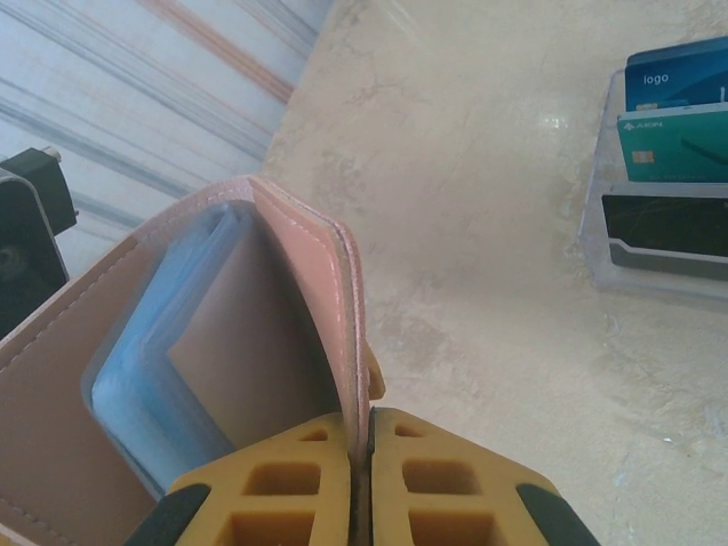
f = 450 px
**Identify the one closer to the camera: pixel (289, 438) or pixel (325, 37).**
Pixel (289, 438)

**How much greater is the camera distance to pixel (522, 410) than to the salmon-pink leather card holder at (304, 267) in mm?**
207 millimeters

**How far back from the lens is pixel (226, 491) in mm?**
62 millimeters

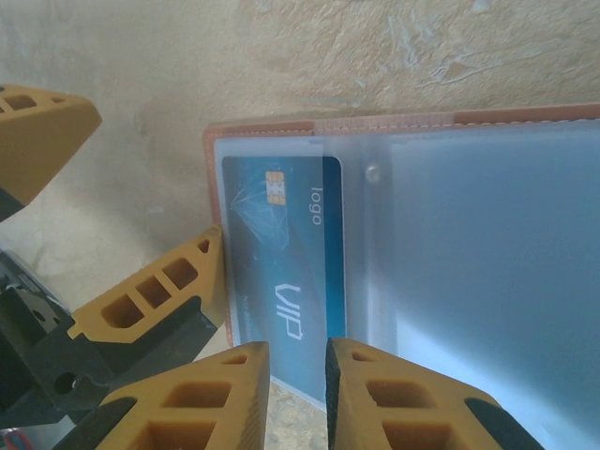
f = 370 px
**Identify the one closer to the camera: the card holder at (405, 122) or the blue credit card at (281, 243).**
The card holder

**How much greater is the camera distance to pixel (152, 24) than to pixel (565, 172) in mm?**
81 millimeters

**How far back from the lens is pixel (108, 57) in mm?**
190 millimeters

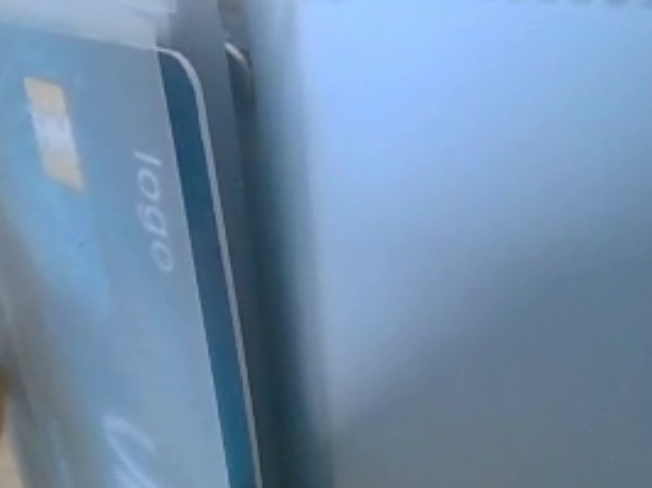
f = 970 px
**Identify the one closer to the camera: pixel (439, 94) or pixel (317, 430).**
Pixel (439, 94)

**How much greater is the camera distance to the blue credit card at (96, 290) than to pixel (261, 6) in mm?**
26 millimeters

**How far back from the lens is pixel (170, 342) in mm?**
95 millimeters

